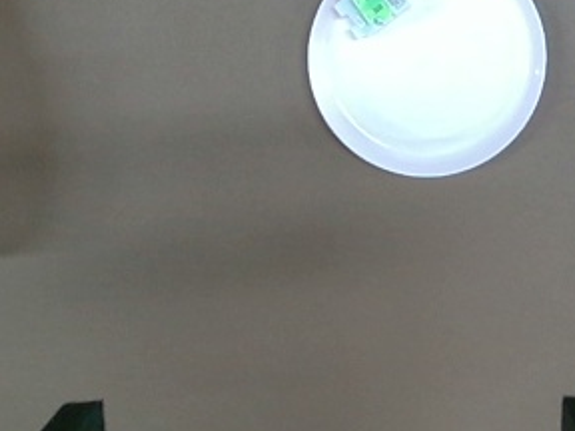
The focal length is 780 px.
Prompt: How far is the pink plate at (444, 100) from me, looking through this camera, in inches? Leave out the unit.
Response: 23.6

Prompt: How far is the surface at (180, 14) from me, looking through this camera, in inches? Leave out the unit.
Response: 24.4

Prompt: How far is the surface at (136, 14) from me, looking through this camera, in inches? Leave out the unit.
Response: 24.7

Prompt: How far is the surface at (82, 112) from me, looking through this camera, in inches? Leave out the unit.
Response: 25.8

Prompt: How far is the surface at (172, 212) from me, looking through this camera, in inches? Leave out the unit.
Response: 26.2

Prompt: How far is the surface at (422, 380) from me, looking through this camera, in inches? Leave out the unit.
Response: 26.2

